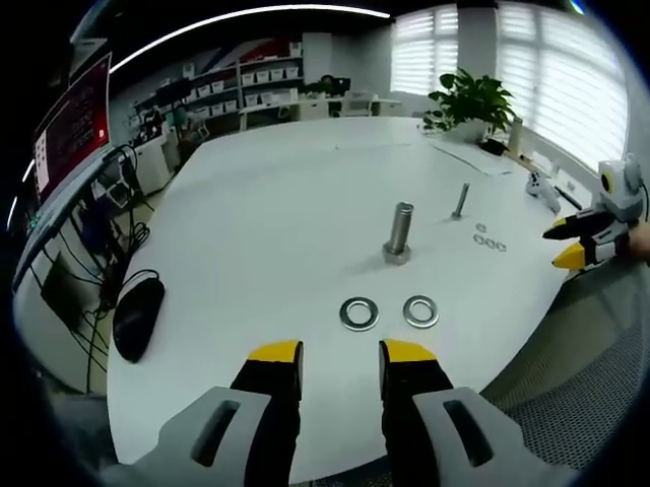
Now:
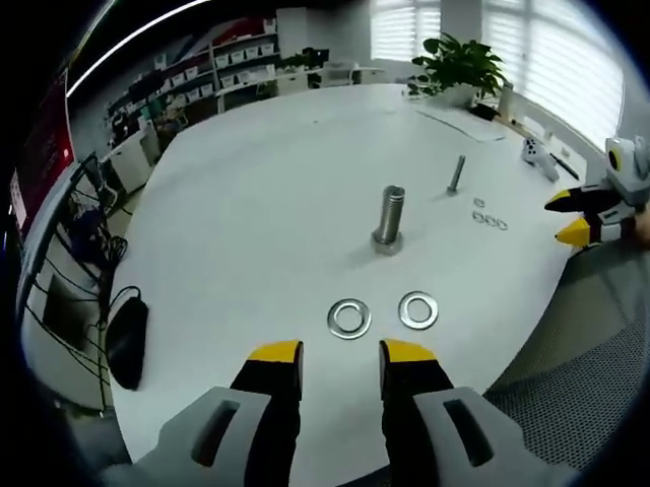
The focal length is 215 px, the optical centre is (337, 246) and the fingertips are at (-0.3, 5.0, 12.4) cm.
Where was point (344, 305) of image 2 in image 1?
[355, 302]
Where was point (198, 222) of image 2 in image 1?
[221, 224]
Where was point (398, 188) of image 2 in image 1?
[408, 204]
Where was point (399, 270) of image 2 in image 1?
[406, 277]
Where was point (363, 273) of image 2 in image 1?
[372, 277]
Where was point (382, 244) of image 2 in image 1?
[392, 253]
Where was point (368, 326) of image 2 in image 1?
[376, 321]
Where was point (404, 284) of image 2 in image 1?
[410, 289]
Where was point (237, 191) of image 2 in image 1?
[260, 201]
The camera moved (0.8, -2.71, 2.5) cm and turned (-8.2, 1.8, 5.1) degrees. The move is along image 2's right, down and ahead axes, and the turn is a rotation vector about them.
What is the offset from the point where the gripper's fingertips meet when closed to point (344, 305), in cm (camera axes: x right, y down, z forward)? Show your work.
Same point in image 1: (355, 302)
Lens distortion: small
With the camera's turn undone = (355, 302) rotated by (8.2, -1.8, -5.1) degrees = (351, 269)
Disparity in y = 269 - 305 = -36 px
Pixels from centre = 269 - 246 = 23 px
Depth = (focal length * move down - pixels from centre * move ahead) / disparity = (215 * (-2.71) - 23 * 2.5) / (-36) = (-582.65 - 57.5) / (-36) = -640.15 / (-36) = 17.8 cm
Right of the camera = (x - centre x) * depth / focal length = (344 - 337) * 17.8 / 215 = 0.6 cm
Down from the camera = (y - centre y) * depth / focal length = (305 - 246) * 17.8 / 215 = 4.9 cm
Offset = (right, down, depth) - fingertips = (0.6, 4.9, 17.8) - (-0.3, 5.0, 12.4) = (0.9, -0.1, 5.4) cm
Is that point where the fingertips would close? no
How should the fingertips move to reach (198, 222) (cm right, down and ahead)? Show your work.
Same point in image 1: (221, 224)
Lens distortion: too large to triangulate
Depth by eye ~ 25.9 cm
Right of the camera ~ -19.9 cm
Down from the camera ~ -3.4 cm
Offset = (right, down, depth) - fingertips = (-19.9, -3.4, 25.9) - (-0.3, 5.0, 12.4) = (-19.6, -8.4, 13.5) cm
Is that point where the fingertips would close? no
